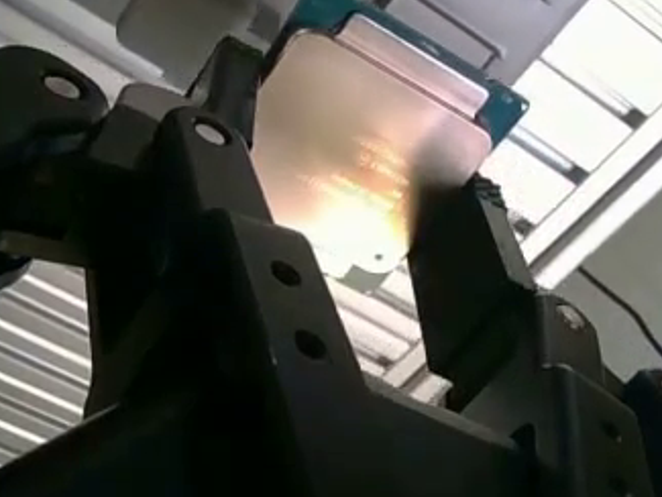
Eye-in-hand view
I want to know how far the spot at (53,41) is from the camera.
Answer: 14.2 inches
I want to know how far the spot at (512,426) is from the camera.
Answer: 4.0 inches
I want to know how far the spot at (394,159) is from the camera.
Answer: 5.5 inches
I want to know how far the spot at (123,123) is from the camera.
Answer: 4.4 inches
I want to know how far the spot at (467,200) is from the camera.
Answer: 5.5 inches
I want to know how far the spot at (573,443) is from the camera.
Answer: 3.5 inches
